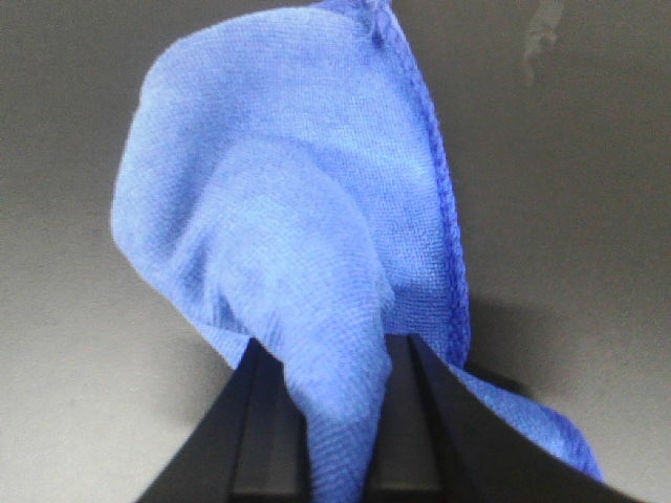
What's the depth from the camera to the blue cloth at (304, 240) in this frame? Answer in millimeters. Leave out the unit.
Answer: 110
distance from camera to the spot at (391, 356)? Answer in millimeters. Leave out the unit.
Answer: 102
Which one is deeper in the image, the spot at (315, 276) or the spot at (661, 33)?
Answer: spot at (661, 33)
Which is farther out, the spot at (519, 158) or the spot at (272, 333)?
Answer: spot at (519, 158)
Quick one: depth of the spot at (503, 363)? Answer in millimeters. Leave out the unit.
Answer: 157
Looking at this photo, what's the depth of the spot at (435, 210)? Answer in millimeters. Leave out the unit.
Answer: 151
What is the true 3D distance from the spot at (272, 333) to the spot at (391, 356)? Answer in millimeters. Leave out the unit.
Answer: 24
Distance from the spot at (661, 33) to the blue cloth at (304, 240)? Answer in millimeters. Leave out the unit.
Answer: 147
